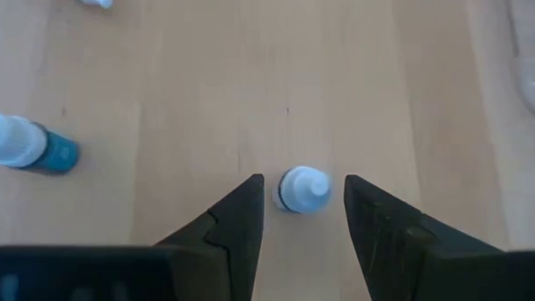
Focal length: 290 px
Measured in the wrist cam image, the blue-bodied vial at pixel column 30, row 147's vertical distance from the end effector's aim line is 2.1 cm up.
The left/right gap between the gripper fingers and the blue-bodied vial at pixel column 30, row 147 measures 9.4 cm left.
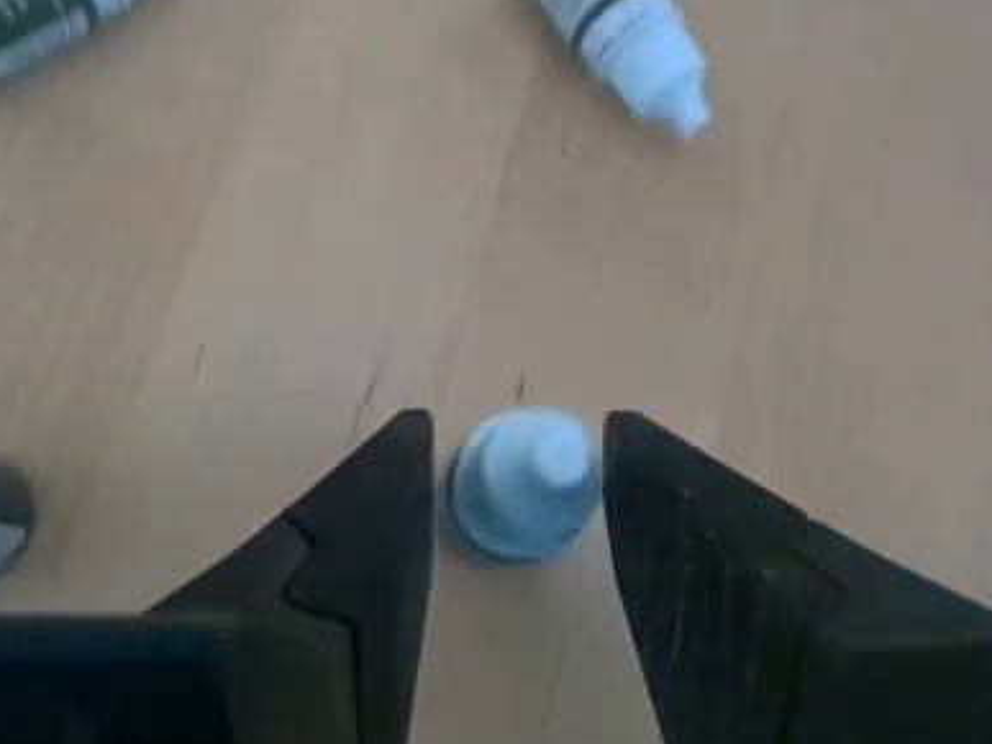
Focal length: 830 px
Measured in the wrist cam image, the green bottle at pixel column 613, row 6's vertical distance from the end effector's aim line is 5.8 cm up.
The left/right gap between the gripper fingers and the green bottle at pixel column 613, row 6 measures 2.0 cm right.
